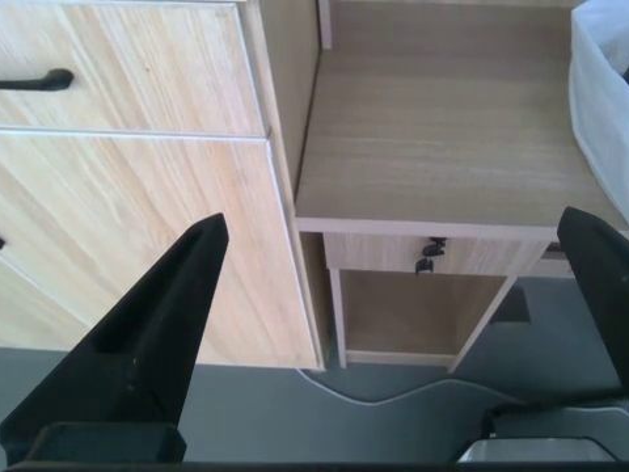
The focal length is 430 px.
Which one is deeper in the image, pixel (161, 184) or pixel (292, 367)? Reply in plain English.
Answer: As for pixel (292, 367) and pixel (161, 184), the farther away is pixel (292, 367).
For this image, determine the depth of pixel (412, 74). A rough figure will do. Reply in plain English.
Answer: The z-distance from the camera to pixel (412, 74) is 634 mm.
Estimate depth: pixel (258, 97). A rough figure will do. Reply in plain English.
Answer: Measured from the camera, pixel (258, 97) is 383 mm away.
depth check: pixel (24, 306) beyond pixel (243, 252)? (yes/no)
Answer: yes
Find the depth of pixel (444, 348). A rough figure will do. Reply in plain English.
Answer: The depth of pixel (444, 348) is 991 mm.
What's the straight distance from pixel (412, 74) over to pixel (444, 348)? A rough figure will do. Reply in plain English.
Answer: Going straight from pixel (412, 74) to pixel (444, 348) covers 636 mm.
